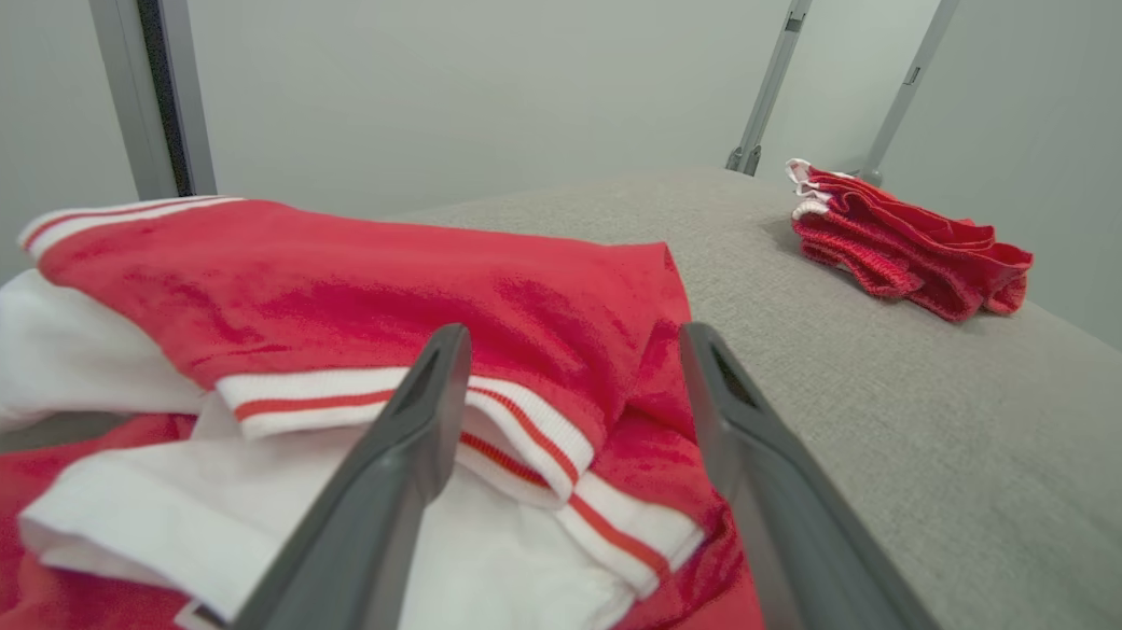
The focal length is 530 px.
Please work out how wide the cloth near (925, 259) is.
Approx. 6.1 centimetres.

how far the cloth near (925, 259) from the garment near (288, 302)
Approx. 35.4 centimetres.

